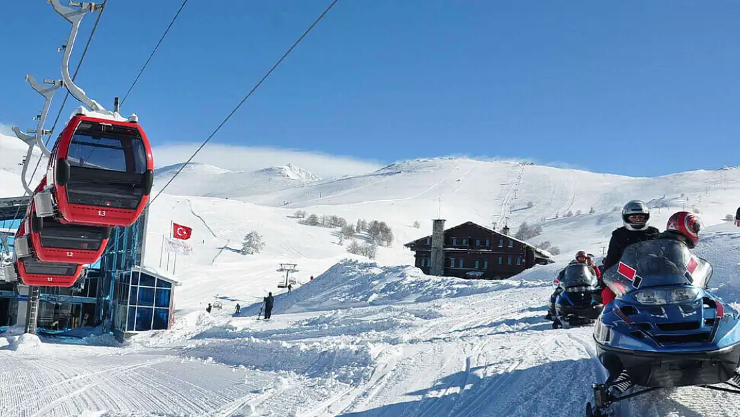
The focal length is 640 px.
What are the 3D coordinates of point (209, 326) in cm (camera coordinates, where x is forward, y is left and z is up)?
(3180, 806, -591)

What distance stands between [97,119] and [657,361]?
10.4m

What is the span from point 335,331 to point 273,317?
1227cm

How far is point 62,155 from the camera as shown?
1151 cm

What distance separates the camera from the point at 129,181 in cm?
1235

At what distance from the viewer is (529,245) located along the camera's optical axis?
6334 centimetres

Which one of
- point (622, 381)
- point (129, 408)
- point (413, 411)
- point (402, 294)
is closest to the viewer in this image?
point (622, 381)

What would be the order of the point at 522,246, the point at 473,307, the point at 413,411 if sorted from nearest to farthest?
1. the point at 413,411
2. the point at 473,307
3. the point at 522,246

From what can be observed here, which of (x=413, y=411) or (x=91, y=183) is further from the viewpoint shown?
(x=91, y=183)

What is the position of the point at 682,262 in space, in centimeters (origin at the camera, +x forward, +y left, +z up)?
(566, -278, -48)

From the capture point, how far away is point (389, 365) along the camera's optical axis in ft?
32.8

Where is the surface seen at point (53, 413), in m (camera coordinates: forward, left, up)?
(9.79, 4.87, -3.15)

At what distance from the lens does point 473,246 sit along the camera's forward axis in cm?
6259

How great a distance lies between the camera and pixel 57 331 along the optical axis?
4297cm

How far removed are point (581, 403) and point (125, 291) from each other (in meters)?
34.7

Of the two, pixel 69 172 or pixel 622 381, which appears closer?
pixel 622 381

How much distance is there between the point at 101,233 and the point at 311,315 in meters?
15.5

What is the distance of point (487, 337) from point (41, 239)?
10.3 metres

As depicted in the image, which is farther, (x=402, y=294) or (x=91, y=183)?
(x=402, y=294)

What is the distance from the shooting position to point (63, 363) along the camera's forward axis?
17.9 meters

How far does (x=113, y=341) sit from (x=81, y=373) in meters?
23.4

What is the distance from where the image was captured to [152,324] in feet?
119

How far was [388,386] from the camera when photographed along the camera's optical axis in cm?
867
